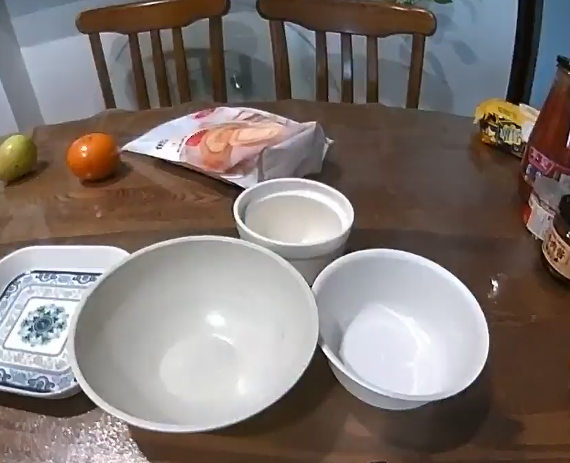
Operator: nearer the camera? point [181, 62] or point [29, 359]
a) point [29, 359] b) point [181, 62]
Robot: a)
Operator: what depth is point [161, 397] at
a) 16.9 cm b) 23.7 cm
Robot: b)
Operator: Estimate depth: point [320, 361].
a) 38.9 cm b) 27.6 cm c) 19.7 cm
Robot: b)
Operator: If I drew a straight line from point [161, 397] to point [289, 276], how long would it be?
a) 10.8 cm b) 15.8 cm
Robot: a)
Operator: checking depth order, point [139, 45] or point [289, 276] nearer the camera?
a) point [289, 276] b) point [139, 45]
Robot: a)
